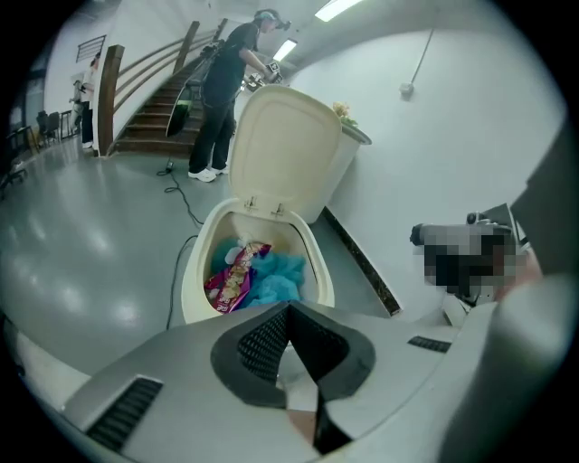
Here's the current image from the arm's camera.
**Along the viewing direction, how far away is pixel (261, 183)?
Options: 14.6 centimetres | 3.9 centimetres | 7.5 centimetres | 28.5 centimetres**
28.5 centimetres

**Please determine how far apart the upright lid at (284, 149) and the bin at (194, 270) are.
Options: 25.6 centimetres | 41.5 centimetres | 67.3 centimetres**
25.6 centimetres

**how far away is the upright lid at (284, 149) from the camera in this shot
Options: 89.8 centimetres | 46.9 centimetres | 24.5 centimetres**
24.5 centimetres

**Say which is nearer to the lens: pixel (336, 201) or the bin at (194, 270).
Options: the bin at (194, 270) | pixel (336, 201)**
the bin at (194, 270)

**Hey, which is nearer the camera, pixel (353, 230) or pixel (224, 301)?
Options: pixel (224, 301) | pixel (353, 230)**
pixel (224, 301)

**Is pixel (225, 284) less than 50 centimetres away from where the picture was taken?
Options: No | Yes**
Yes

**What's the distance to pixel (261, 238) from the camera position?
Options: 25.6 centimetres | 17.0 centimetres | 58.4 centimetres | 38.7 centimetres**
38.7 centimetres

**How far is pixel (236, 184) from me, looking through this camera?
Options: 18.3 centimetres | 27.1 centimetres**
27.1 centimetres

